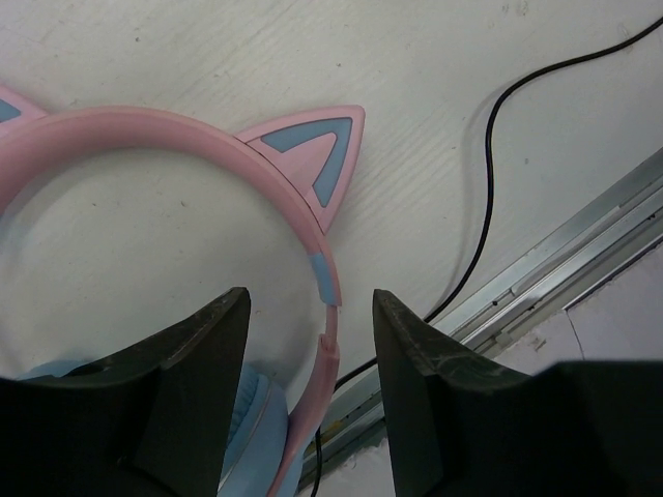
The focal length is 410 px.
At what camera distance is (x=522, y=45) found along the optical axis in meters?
0.18

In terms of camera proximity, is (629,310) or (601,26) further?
(629,310)

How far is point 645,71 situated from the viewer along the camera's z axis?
19.1cm

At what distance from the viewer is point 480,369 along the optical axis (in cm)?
7.6

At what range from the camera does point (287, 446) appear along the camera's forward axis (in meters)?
0.18

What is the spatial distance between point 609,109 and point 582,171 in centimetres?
3.1

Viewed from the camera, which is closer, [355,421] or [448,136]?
[448,136]

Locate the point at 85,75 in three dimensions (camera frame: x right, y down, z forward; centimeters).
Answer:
(-10.2, -7.6, 17.3)

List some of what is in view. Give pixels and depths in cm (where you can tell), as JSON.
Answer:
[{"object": "pink cat-ear headband", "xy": [155, 128], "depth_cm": 15.8}, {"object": "thin black cable", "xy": [490, 188]}, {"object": "light blue ear cup", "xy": [254, 419], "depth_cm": 16.9}]

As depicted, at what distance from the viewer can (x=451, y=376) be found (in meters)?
0.07

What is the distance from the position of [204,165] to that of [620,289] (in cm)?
23.1

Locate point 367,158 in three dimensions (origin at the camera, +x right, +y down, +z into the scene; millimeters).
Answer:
(21, -44, 193)

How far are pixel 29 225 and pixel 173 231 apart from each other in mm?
66

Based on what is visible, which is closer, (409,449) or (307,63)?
(409,449)

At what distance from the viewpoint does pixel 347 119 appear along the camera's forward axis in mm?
159

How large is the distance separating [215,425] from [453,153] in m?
0.16

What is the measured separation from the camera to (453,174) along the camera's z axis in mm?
198

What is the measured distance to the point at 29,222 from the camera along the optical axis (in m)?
0.19
